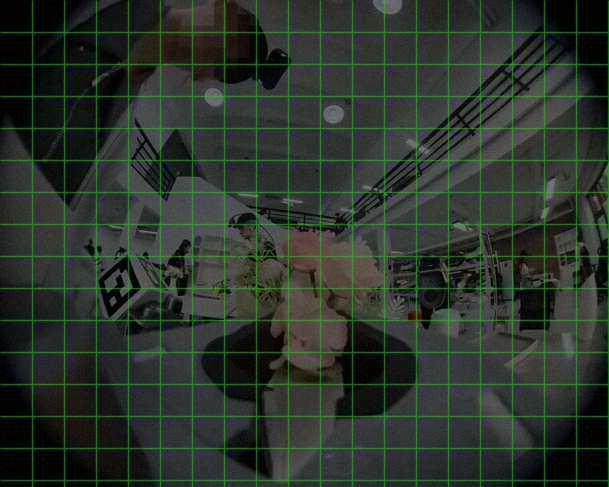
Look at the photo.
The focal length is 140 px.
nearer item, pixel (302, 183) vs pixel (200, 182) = Pixel (200, 182).
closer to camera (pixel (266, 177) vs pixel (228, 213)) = Pixel (228, 213).
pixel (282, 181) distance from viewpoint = 24.8 ft.
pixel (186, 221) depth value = 10.1 ft.
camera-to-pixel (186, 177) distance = 11.3 ft.
